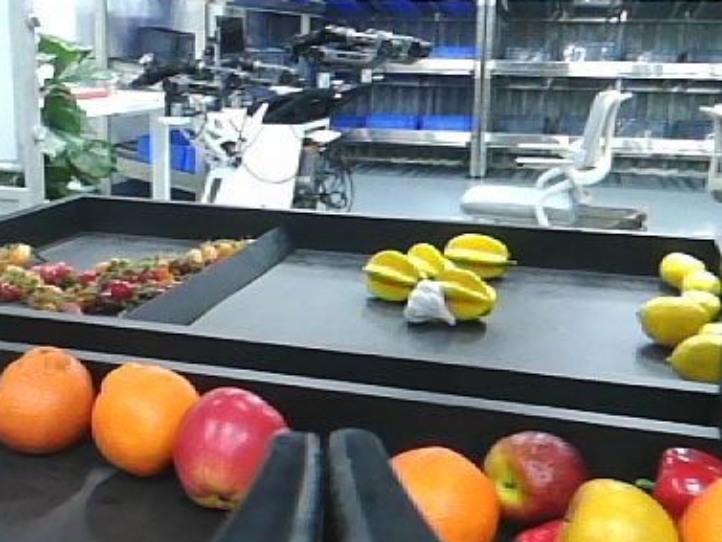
Find a red apple and give the pixel.
(226, 445)
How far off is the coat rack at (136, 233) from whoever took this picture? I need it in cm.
Not in the image.
The surface at (376, 272) to the surface at (307, 523), how far? I need it in cm.
127.3 centimeters.
